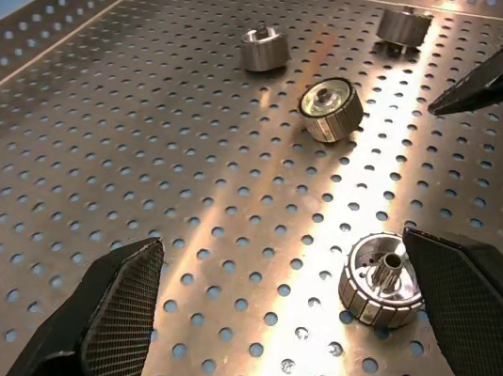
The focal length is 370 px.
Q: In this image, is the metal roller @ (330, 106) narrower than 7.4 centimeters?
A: Yes.
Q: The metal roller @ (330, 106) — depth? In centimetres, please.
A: 22.1 centimeters.
